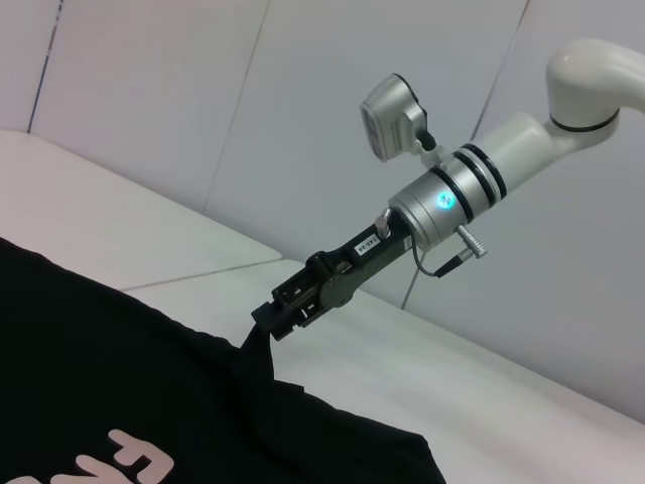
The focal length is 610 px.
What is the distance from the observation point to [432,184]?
493mm

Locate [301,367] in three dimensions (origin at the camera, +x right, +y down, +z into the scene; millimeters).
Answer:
(-13, 114, 573)

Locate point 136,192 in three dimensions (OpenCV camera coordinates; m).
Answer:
(-0.276, -0.083, 0.951)

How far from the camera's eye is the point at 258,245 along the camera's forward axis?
907 millimetres

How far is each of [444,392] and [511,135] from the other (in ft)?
0.915

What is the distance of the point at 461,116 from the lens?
80.4cm

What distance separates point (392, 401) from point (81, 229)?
40.4cm

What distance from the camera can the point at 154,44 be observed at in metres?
0.958

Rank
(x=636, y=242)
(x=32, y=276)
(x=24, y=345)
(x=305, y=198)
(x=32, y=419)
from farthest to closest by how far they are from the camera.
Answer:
(x=305, y=198)
(x=636, y=242)
(x=32, y=276)
(x=24, y=345)
(x=32, y=419)

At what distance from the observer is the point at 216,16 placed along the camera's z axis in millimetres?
914

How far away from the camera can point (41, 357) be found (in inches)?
16.97

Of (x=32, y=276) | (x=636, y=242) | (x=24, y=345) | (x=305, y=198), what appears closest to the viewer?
(x=24, y=345)

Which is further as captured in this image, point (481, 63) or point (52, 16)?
point (52, 16)

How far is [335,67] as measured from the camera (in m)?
0.859

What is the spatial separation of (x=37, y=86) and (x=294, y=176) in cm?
48.1

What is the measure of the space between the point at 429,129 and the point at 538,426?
0.395 m

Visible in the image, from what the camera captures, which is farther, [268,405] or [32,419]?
[268,405]

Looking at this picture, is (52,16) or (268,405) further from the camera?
(52,16)

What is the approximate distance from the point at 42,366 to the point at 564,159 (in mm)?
630

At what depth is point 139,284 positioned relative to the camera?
627 mm

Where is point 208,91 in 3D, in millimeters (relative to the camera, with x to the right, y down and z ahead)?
(-163, -234, 935)

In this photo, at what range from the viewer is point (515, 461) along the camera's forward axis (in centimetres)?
54.2

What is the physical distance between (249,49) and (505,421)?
0.614 meters
